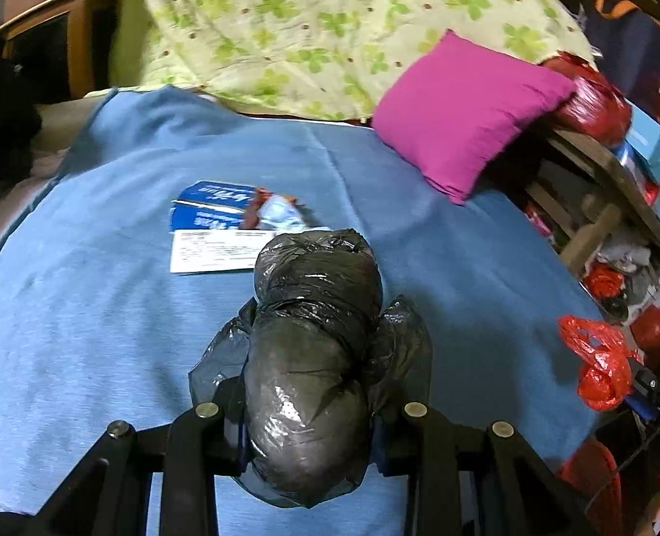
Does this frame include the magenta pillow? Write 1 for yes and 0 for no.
1

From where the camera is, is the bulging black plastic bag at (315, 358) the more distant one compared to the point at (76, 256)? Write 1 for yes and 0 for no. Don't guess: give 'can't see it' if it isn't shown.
0

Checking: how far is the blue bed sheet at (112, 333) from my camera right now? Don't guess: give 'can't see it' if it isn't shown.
20.1 cm

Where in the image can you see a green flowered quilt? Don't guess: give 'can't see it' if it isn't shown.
(307, 26)

